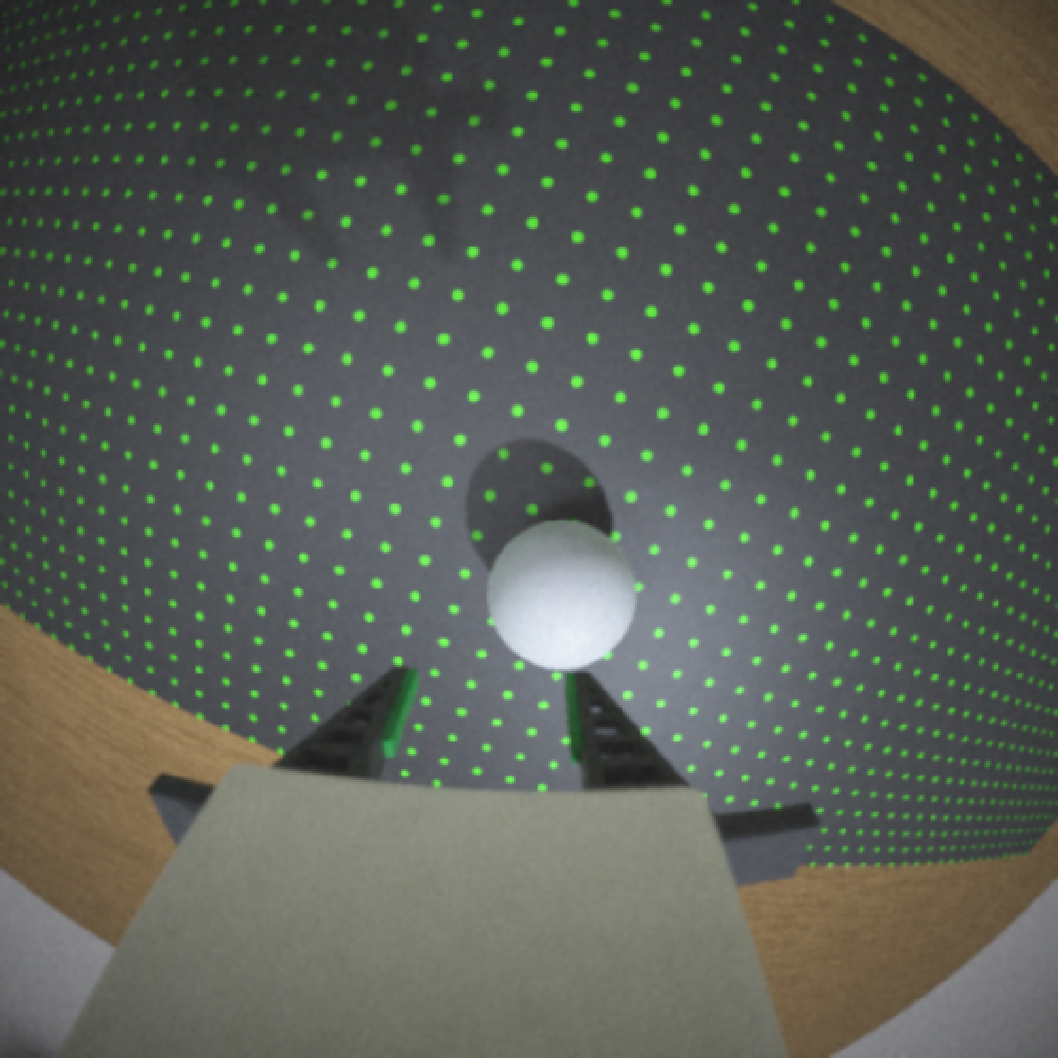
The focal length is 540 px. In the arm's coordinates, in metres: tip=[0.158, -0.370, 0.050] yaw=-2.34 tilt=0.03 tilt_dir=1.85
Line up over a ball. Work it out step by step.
Ball: at (562, 594)
Spot straight below the gripper: (517, 510)
Error right in the picture ≈ 0.020 m
Error up in the picture ≈ -0.015 m
Picture right, in the arm's axes = (cos(yaw), sin(yaw)) = (cos(-2.34), sin(-2.34)) = (-0.696, -0.718)
Picture up, in the arm's axes = (-sin(yaw), cos(yaw)) = (0.718, -0.696)
Move = error right × picture right + error up × picture up = 0.020 × (-0.696, -0.718) + (-0.015) × (0.718, -0.696) = (-0.025, -0.004) m
Target = tip + move = (0.158, -0.370) + (-0.025, -0.004) = (0.133, -0.374) m
Length of the move = √((-0.025)² + (-0.004)²) = 0.025 m
Lined up before the move (within 0.02 m)? 0.025 ≥ 0.02, so no
